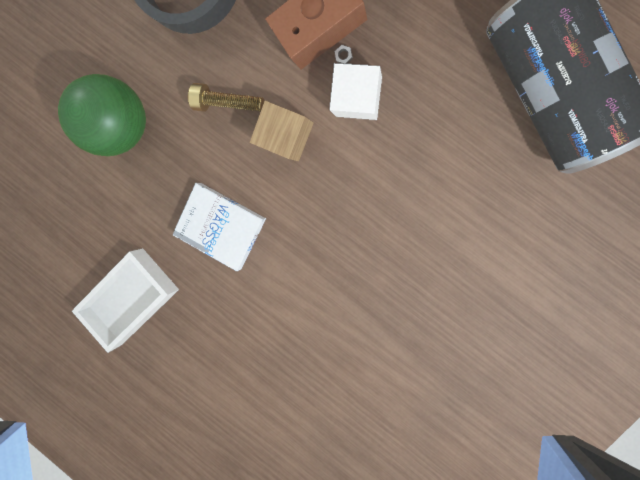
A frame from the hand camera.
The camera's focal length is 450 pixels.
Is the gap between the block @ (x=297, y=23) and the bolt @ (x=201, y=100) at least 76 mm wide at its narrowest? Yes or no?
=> No
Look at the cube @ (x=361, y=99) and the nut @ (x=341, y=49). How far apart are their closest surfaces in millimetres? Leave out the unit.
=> 7
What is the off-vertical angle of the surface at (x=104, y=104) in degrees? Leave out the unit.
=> 52
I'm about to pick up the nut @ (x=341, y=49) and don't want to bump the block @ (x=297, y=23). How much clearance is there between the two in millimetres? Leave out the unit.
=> 6
